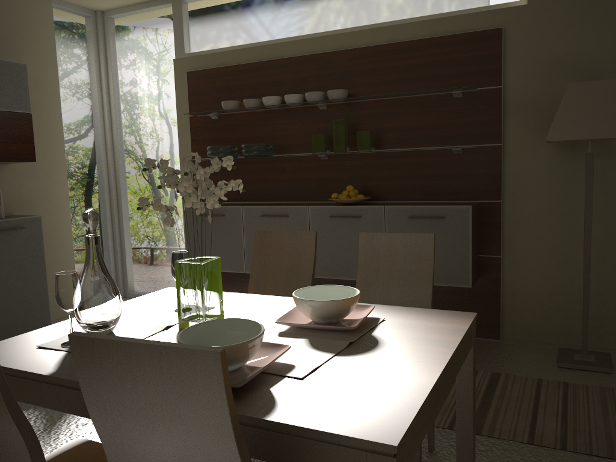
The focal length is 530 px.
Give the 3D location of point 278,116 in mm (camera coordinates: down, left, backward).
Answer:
(-981, 250, -4565)

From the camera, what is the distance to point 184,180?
166cm

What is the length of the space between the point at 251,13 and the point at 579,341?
12.3ft

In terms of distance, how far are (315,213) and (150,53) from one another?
2560 millimetres

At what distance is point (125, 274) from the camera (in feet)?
18.9

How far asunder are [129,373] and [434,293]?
11.2ft

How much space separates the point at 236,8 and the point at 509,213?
2.97 m

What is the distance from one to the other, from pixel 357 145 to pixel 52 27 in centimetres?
308

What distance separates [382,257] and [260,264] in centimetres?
65

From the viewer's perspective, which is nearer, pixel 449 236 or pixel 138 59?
pixel 449 236

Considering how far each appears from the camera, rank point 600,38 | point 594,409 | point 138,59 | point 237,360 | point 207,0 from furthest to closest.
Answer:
point 138,59
point 207,0
point 600,38
point 594,409
point 237,360

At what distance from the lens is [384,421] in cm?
113

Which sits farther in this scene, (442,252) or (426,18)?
(426,18)

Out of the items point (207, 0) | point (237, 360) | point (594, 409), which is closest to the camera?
point (237, 360)

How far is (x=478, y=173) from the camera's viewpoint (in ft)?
12.8

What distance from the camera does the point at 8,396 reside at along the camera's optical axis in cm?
115

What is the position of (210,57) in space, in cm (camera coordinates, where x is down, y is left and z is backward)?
(-158, 89, -485)

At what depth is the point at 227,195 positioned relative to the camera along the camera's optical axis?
490 cm

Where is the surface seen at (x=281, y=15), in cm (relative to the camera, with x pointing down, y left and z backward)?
(-186, 23, -461)

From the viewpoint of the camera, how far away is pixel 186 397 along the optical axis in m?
0.99

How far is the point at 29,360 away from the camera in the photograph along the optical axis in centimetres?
158

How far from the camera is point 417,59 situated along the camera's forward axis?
13.1 ft

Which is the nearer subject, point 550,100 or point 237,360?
point 237,360
